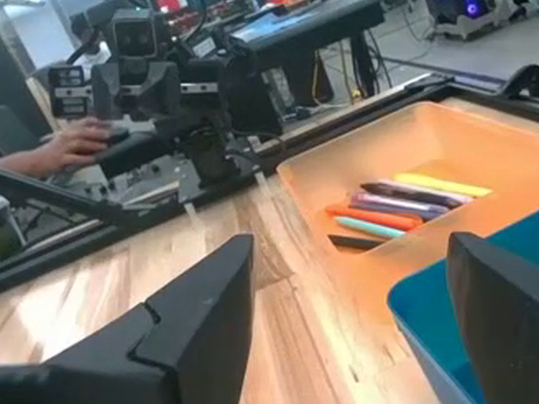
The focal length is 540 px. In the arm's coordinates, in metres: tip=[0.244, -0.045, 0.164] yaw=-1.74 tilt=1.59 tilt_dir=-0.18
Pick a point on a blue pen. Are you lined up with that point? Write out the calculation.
Blue pen: at (349, 222)
Spot straight below the gripper: below the image
Error right in the image ~ -0.020 m
Error up in the image ~ 0.388 m
Image right, in the arm's axes = (cos(yaw), sin(yaw)) = (cos(-1.74), sin(-1.74)) = (-0.168, -0.986)
Image up, in the arm's axes = (-sin(yaw), cos(yaw)) = (0.986, -0.168)
Move = error right * image right + error up * image up = -0.020 * (-0.168, -0.986) + 0.388 * (0.986, -0.168) = (0.386, -0.045) m
Target = tip + move = (0.244, -0.045) + (0.386, -0.045) = (0.630, -0.090) m
Length of the move = sqrt(0.386**2 + (-0.045)**2) = 0.389 m
Lined up (within 0.02 m)? 0.389 >= 0.02, so no
